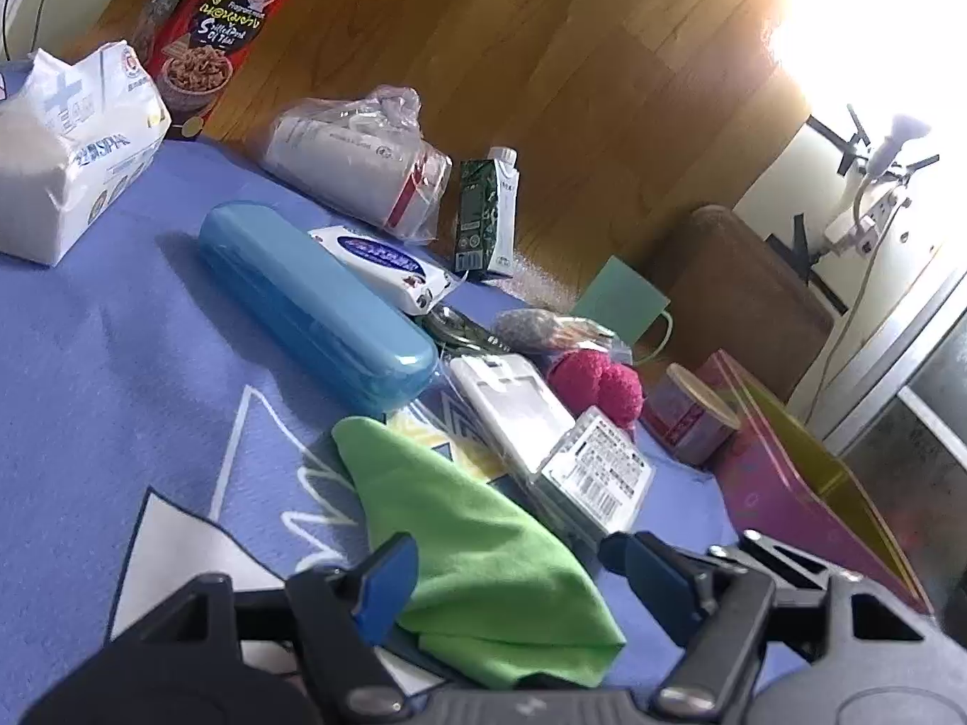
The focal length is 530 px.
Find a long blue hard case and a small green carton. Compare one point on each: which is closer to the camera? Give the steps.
Long blue hard case: pixel (319, 309), depth ≈ 20.6 cm
Small green carton: pixel (489, 217), depth ≈ 46.1 cm
Depths: 20.6 < 46.1
Closer: long blue hard case
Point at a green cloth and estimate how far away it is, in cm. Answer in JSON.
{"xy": [489, 557], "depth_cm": 15.3}
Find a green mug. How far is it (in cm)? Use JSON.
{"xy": [624, 302], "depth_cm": 51.5}
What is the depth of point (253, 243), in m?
0.207
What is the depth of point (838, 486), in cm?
66.5
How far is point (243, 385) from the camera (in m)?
0.180
